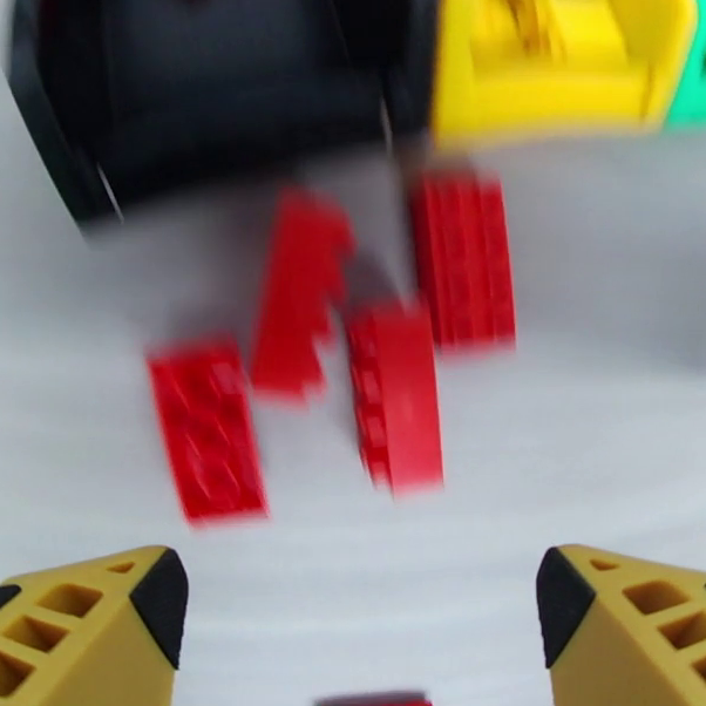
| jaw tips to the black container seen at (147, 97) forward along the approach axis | 0.13 metres |
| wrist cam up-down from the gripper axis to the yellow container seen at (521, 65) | Up by 0.11 metres |
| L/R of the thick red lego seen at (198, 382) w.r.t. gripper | Left |
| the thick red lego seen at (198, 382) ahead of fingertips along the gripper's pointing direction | 0.08 metres |
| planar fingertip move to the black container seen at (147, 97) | Left by 0.08 metres; up by 0.10 metres |
